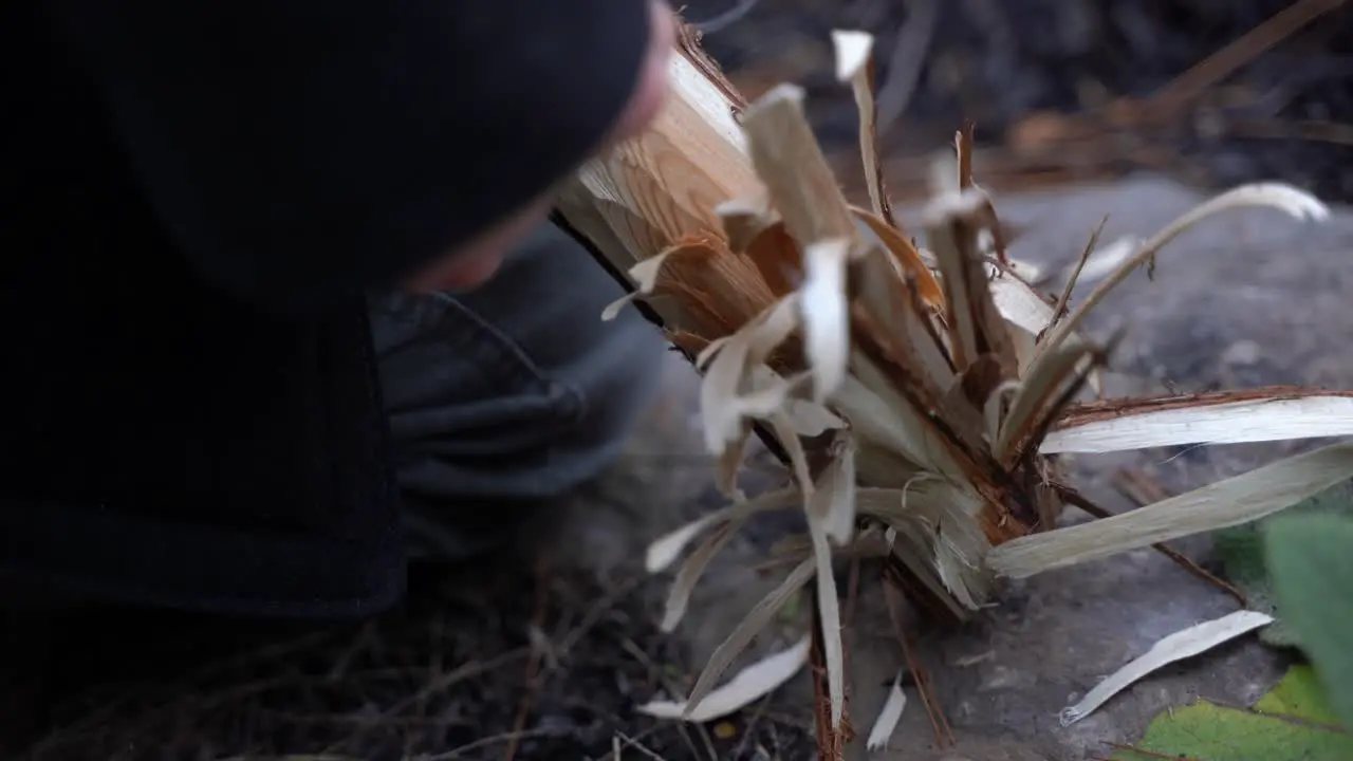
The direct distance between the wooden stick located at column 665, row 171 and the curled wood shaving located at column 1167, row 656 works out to 16 cm.
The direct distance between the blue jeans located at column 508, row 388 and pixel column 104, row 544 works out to 12 cm.
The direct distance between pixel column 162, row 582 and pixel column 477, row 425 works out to 10 cm.
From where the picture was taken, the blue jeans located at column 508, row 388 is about 49 cm away.
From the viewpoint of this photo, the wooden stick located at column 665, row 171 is 40 cm away.
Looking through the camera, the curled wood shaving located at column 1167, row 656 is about 41 cm away.
